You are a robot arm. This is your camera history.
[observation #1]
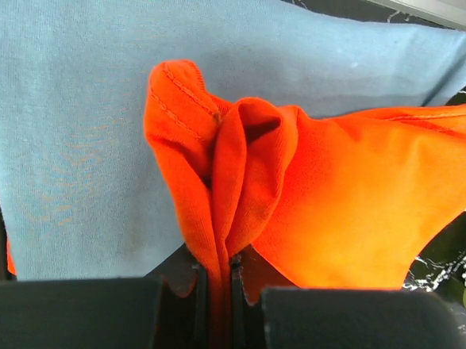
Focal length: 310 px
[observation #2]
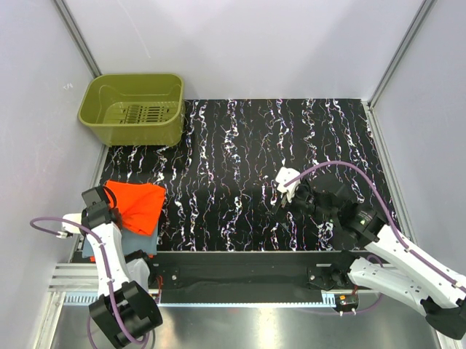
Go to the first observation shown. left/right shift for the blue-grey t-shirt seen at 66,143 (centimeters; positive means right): -8.3
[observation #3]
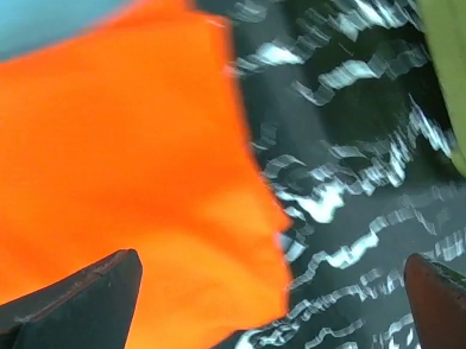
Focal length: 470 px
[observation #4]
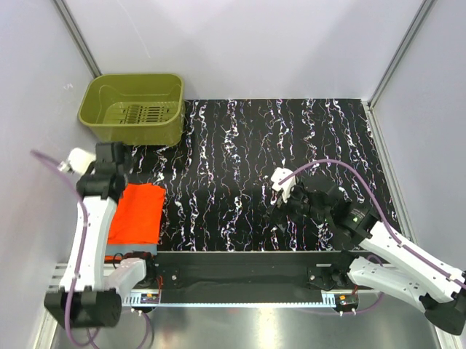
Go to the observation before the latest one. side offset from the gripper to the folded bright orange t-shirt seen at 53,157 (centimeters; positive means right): -12.3
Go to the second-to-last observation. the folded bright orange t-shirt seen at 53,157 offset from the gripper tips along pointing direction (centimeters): 10.3
